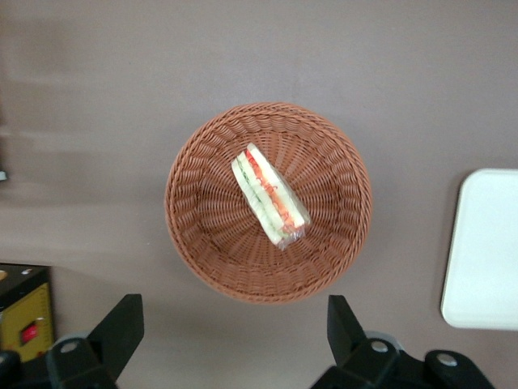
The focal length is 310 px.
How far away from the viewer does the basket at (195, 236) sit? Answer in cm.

roughly 48.3cm

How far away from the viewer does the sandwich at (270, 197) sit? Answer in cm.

roughly 39.4cm

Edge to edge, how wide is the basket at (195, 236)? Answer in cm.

roughly 29.0cm

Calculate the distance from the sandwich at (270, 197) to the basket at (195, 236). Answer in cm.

roughly 15.6cm

